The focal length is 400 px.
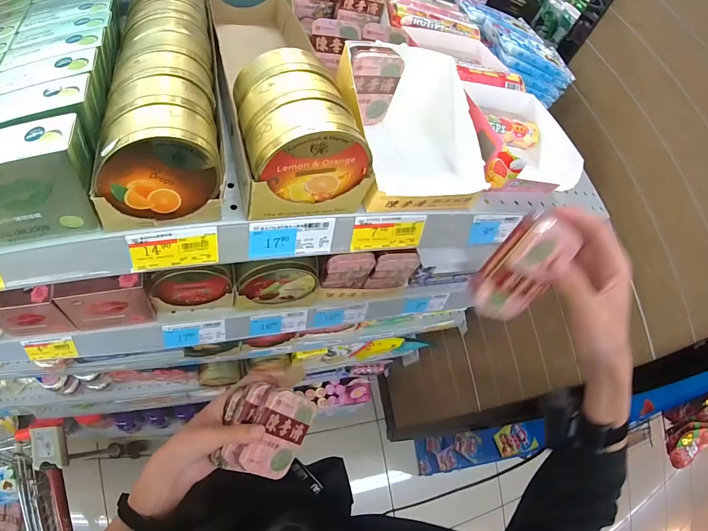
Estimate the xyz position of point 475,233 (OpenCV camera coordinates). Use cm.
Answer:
(13.9, -3.8, 44.3)

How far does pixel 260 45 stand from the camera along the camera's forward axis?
0.49 metres

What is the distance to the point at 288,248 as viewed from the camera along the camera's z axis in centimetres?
37.7

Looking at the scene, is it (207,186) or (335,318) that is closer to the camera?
(207,186)

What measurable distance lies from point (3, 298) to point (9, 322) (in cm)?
5.3

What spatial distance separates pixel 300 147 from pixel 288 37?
325mm

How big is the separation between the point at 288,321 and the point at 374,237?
207 mm

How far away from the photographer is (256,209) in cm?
32.3

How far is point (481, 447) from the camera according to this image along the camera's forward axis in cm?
124.1

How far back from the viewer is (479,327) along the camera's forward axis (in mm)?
1115

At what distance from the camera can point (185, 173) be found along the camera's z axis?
0.903 feet

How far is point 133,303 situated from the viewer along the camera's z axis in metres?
0.42

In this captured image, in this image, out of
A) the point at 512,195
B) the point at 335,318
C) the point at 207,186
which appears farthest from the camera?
the point at 335,318

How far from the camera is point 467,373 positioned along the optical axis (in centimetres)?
116.0

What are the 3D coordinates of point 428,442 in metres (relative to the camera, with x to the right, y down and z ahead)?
(0.338, 0.731, 1.573)

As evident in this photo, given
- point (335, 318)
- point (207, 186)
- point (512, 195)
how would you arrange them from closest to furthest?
1. point (207, 186)
2. point (512, 195)
3. point (335, 318)

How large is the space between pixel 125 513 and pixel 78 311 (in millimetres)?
246

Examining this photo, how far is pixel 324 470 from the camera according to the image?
583mm

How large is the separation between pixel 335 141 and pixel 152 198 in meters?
0.15

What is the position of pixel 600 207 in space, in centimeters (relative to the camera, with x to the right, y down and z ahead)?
(39.0, -9.7, 54.0)

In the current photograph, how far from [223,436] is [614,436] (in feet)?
1.34
